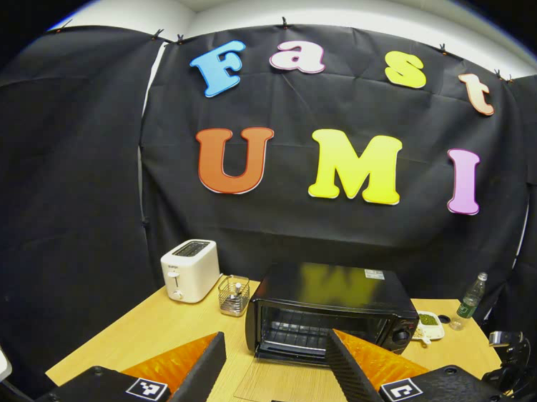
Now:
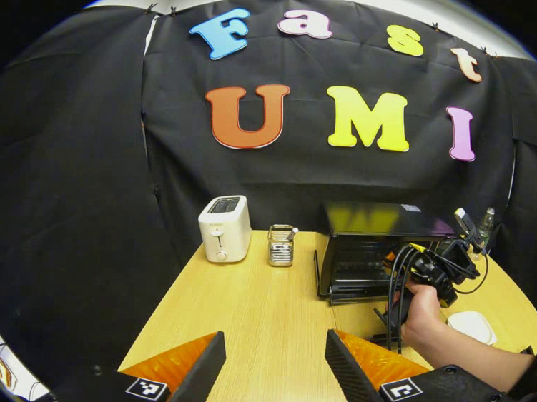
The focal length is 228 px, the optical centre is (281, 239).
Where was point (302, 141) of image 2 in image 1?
[282, 189]
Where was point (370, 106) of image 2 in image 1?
[358, 152]
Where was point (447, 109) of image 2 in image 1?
[450, 152]
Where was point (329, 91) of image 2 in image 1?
[314, 135]
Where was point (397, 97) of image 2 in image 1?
[390, 140]
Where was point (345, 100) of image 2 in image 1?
[331, 145]
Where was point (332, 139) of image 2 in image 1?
[312, 190]
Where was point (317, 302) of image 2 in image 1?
[246, 356]
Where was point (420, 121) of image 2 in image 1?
[415, 167]
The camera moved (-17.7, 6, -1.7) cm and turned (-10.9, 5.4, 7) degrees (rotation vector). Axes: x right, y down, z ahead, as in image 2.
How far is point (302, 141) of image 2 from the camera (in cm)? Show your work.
Match in image 1: (282, 189)
Lens distortion: too large to triangulate
Depth by eye ≈ 73.9 cm
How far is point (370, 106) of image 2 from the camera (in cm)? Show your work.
Match in image 1: (358, 152)
Lens distortion: too large to triangulate
Depth by eye ≈ 66.3 cm
